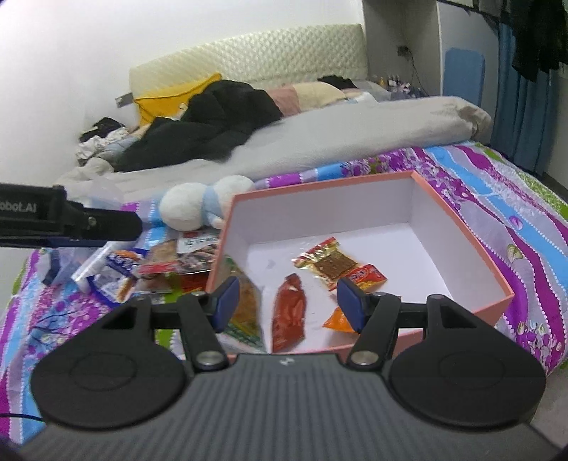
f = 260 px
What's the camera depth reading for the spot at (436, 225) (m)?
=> 0.383
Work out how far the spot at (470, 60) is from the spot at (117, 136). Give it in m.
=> 2.481
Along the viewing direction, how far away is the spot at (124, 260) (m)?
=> 0.471
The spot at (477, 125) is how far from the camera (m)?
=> 0.817
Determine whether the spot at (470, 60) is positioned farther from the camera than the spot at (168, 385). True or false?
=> true
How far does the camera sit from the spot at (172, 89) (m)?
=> 1.599
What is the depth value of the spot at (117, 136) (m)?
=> 1.575
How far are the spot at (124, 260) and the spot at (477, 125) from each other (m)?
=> 1.251
